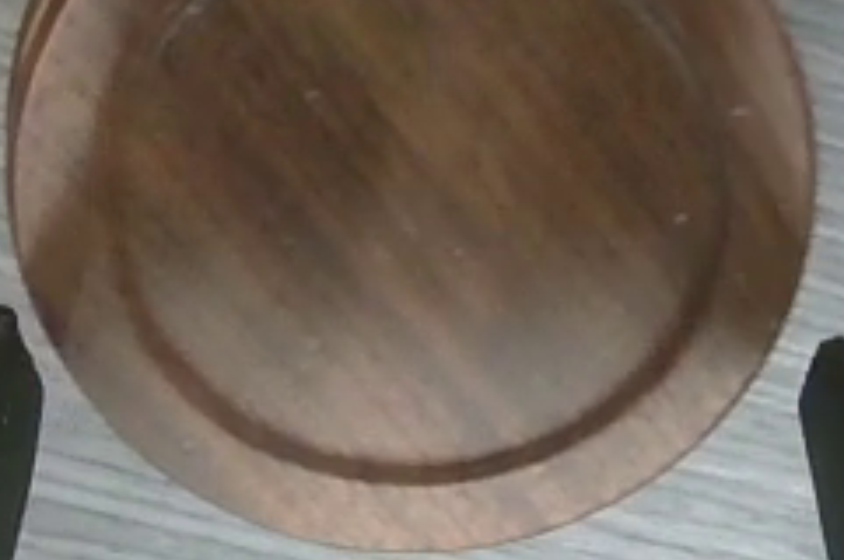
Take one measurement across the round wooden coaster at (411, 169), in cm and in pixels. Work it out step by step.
True size ≈ 8.8 cm
Opposite edges: (8, 154), (810, 154)
Size in pixels = 810 - 8 = 802 px
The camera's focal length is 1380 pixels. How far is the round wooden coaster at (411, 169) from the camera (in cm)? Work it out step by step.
Distance = focal length · true size / size in pixels = 1380 · 8.8 / 802 = 15.1 cm
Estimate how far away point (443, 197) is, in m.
0.15
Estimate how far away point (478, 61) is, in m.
0.15
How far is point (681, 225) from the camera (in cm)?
15.5
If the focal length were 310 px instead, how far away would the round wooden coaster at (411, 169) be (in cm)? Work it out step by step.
Distance = focal length · true size / size in pixels = 310 · 8.8 / 802 = 3.4 cm
